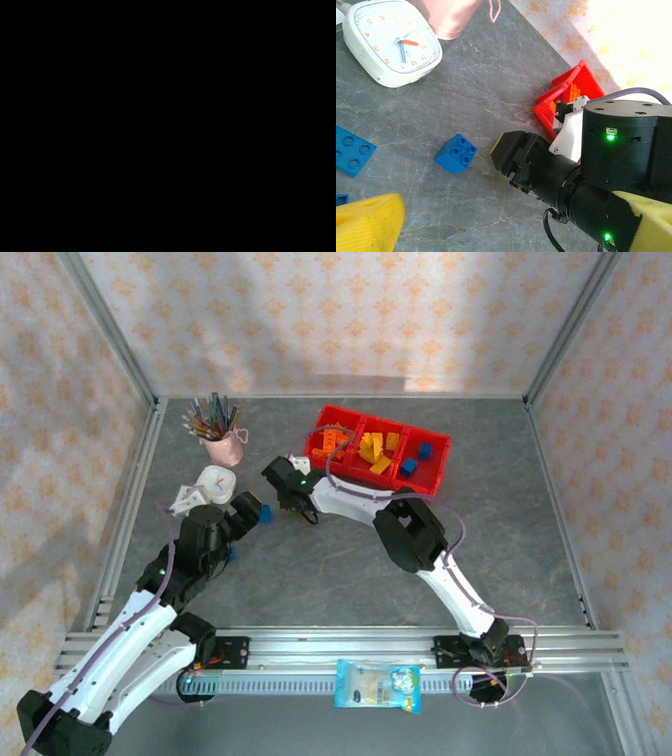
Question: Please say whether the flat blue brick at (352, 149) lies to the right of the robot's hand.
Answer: nope

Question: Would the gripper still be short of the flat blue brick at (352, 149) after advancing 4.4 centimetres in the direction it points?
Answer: yep

